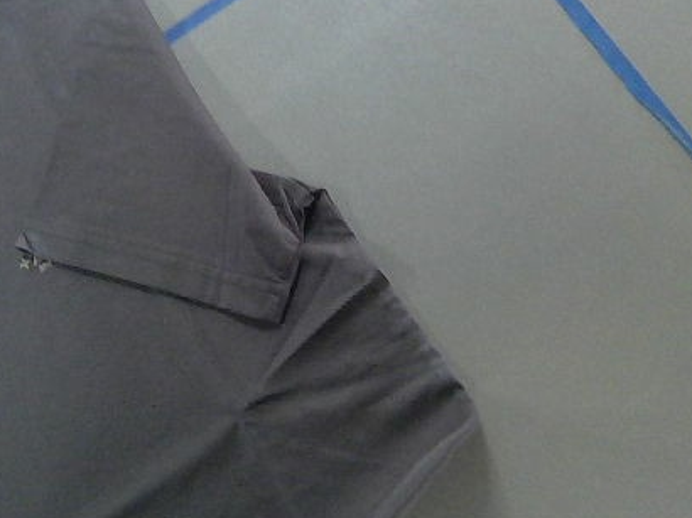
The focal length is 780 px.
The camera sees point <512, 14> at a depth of 442 mm.
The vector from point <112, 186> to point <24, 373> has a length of 123 mm.
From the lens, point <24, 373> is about 449 mm away.
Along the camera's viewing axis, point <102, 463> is 429 mm out.
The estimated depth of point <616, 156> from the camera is 416 mm.
